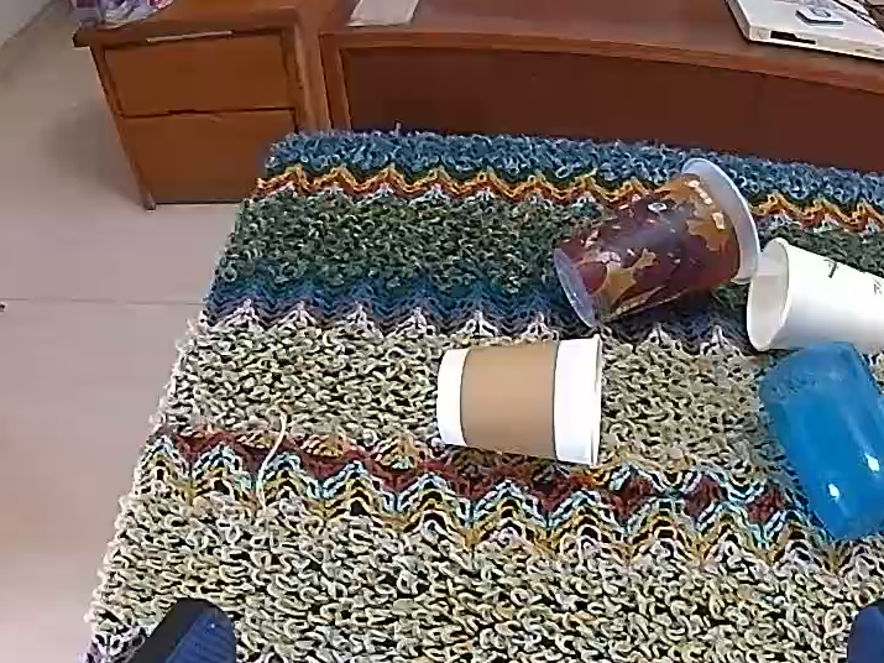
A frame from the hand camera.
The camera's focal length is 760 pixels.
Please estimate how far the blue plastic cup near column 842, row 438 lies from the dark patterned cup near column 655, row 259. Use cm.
15.7
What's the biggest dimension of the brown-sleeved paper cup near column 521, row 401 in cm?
8.5
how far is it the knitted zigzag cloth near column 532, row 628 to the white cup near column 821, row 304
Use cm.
25.6
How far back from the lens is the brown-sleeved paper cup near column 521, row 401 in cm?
38.8
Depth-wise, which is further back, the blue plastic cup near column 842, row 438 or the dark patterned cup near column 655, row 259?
dark patterned cup
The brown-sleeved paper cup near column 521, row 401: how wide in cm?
5.9
